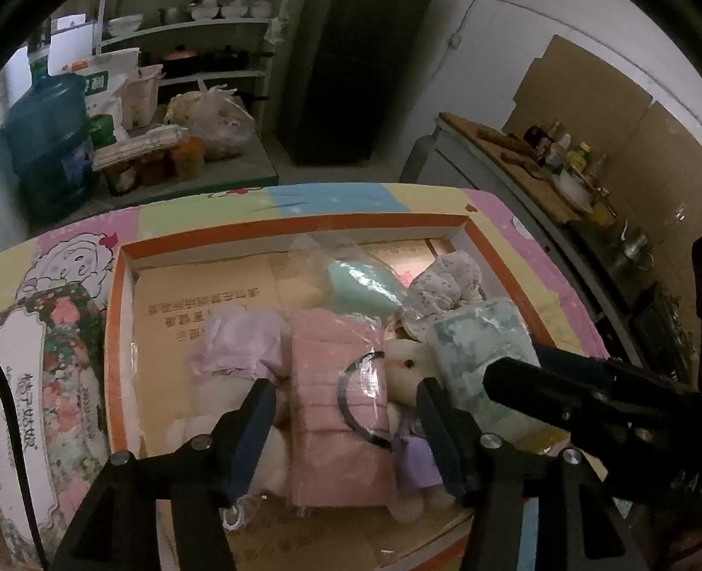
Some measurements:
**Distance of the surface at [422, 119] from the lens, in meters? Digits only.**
1.625

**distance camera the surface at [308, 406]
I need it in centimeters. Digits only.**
11.6

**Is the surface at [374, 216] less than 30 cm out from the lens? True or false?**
True

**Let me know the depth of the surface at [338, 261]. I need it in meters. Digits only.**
0.167

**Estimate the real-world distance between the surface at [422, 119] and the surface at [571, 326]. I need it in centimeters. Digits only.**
175.8

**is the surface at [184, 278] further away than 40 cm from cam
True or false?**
False

